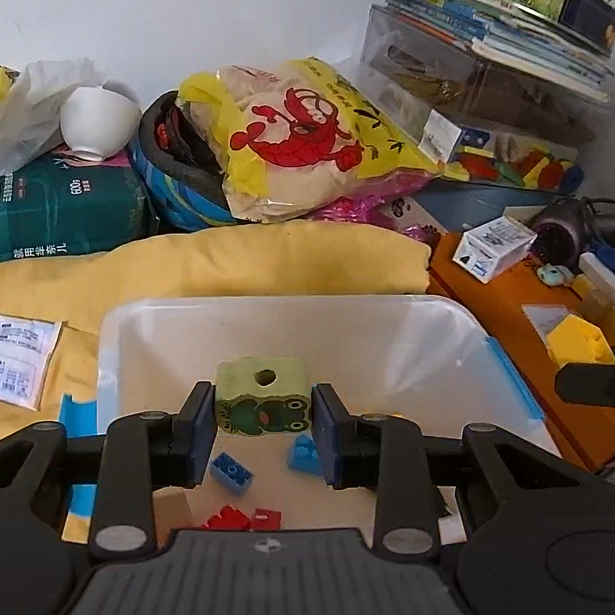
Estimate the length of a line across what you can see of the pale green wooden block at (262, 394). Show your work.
Physical size ≈ 2.3 cm
Edges: (261, 357), (264, 434)
Size in the image = √((264 − 261)² + (434 − 357)²) = 77 px
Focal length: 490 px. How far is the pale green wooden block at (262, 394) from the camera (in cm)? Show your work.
Distance = focal length × physical size ÷ size in the image = 490 × 2.3 ÷ 77 = 14.6 cm
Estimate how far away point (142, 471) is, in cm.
7.8
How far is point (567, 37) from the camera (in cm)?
40.2
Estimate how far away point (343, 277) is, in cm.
49.9
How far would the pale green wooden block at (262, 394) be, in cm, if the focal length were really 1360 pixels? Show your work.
Distance = focal length × physical size ÷ size in the image = 1360 × 2.3 ÷ 77 = 40.6 cm
